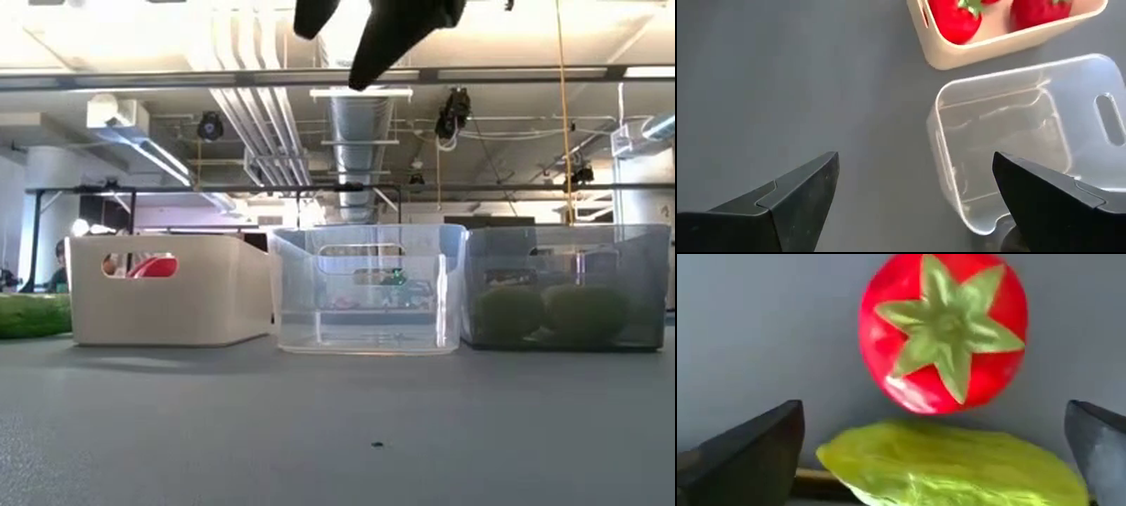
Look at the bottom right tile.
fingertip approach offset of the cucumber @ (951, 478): 1.0 inches.
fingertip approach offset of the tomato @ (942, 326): 0.6 inches.
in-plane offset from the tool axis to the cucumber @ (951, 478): Right 0.4 inches / down 1.7 inches.
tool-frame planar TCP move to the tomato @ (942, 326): Right 0.1 inches / up 1.0 inches.
